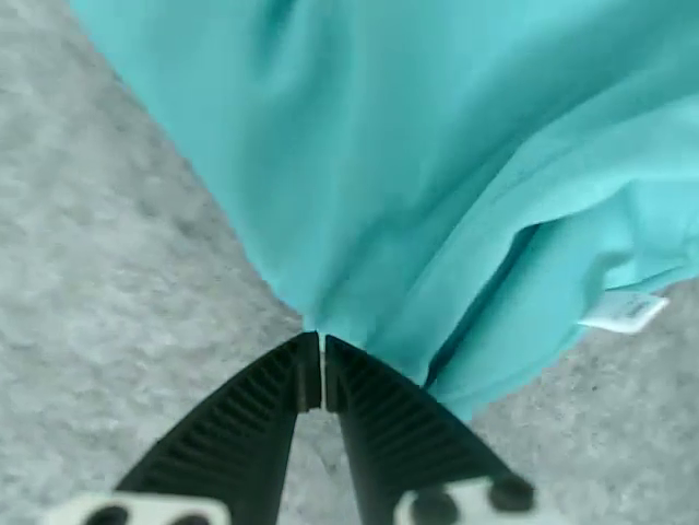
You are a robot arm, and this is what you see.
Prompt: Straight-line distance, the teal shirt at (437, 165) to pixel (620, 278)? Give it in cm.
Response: Straight line: 5.5 cm.

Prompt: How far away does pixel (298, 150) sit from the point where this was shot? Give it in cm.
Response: 12.7 cm or so.

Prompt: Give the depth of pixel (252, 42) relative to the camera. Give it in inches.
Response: Depth: 4.7 in.

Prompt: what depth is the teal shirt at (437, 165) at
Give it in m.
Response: Looks like 0.124 m.

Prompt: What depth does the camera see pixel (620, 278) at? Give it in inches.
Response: Roughly 5.0 in from the viewpoint.

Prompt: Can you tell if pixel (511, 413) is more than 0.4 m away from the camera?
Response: No.

